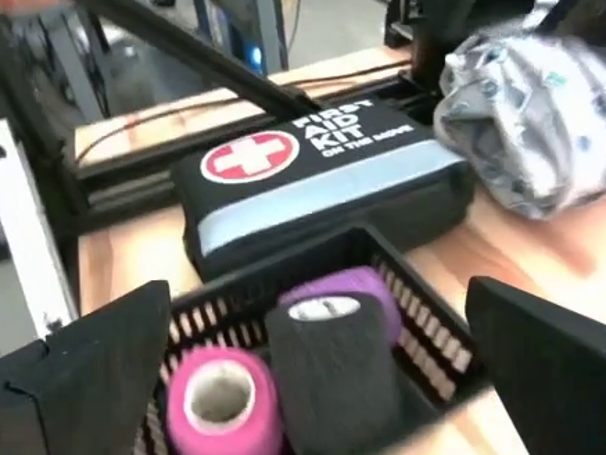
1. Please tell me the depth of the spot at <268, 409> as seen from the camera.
180 millimeters
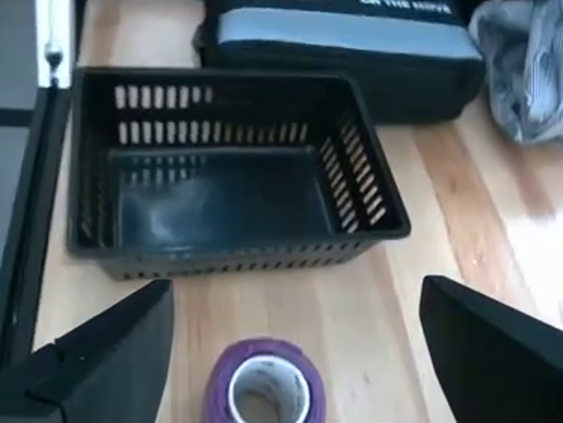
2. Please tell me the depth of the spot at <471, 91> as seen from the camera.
326 millimeters
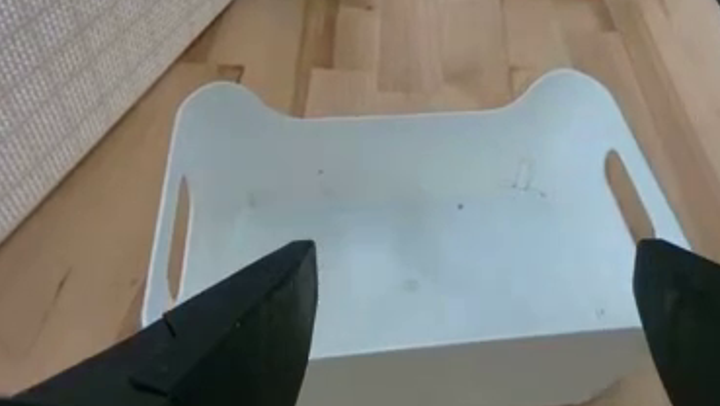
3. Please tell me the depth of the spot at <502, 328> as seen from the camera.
296 millimeters
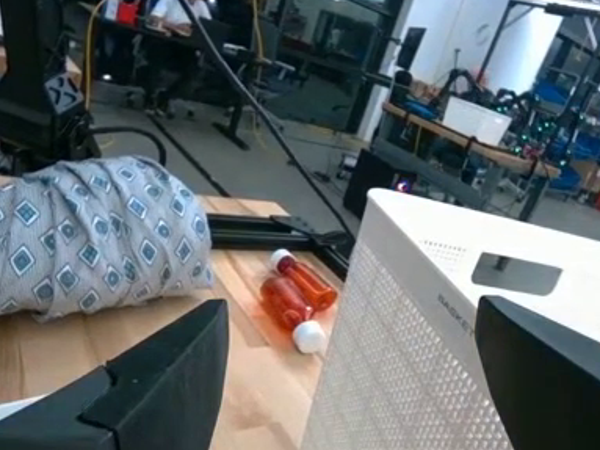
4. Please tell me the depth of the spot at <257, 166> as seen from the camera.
3870 millimeters
